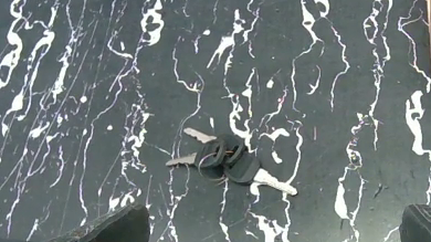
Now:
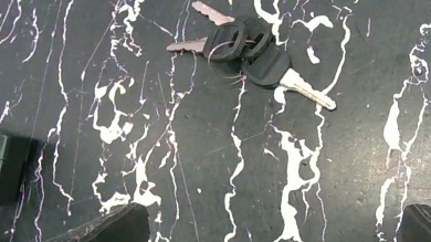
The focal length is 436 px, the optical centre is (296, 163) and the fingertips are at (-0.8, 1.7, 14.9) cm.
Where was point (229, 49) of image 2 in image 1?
[213, 158]
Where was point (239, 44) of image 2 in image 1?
[221, 154]
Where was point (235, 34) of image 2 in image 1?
[218, 148]
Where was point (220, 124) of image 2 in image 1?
[210, 216]
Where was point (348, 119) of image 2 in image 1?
[307, 201]
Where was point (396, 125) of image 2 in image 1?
[343, 200]
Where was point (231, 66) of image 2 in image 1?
[216, 172]
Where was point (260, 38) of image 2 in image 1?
[236, 148]
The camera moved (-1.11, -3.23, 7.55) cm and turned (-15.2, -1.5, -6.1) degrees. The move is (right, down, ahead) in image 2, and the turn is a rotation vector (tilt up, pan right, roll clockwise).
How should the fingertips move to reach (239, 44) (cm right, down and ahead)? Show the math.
Same point in image 1: (221, 154)
Lens distortion: small
With the camera's turn undone = (221, 154) rotated by (15.2, 1.5, 6.1) degrees = (237, 28)
Disparity in y = 28 - 44 = -16 px
Pixels from centre = 28 - 163 = -135 px
Depth = (focal length * move down - pixels from centre * move ahead) / disparity = (436 * (-3.23) - (-135) * 7.55) / (-16) = (-1408.28 - (-1019.25)) / (-16) = -389.03 / (-16) = 24.3 cm
Right of the camera = (x - centre x) * depth / focal length = (239 - 296) * 24.3 / 436 = -3.2 cm
Down from the camera = (y - centre y) * depth / focal length = (44 - 163) * 24.3 / 436 = -6.6 cm
From the fingertips = (right, down, depth) - fingertips = (-3.2, -6.6, 24.3) - (-0.8, 1.7, 14.9) = (-2.4, -8.3, 9.4) cm
Between the fingers? no
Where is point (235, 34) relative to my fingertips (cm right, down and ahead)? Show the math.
Same point in image 1: (218, 148)
Lens distortion: small
With the camera's turn undone = (218, 148) rotated by (15.2, 1.5, 6.1) degrees = (235, 21)
Disparity in y = 21 - 34 = -13 px
Pixels from centre = 21 - 163 = -142 px
Depth = (focal length * move down - pixels from centre * move ahead) / disparity = (436 * (-3.23) - (-142) * 7.55) / (-13) = (-1408.28 - (-1072.1)) / (-13) = -336.18 / (-13) = 25.9 cm
Right of the camera = (x - centre x) * depth / focal length = (235 - 296) * 25.9 / 436 = -3.6 cm
Down from the camera = (y - centre y) * depth / focal length = (34 - 163) * 25.9 / 436 = -7.7 cm
From the fingertips = (right, down, depth) - fingertips = (-3.6, -7.7, 25.9) - (-0.8, 1.7, 14.9) = (-2.8, -9.4, 11.0) cm
Between the fingers? no
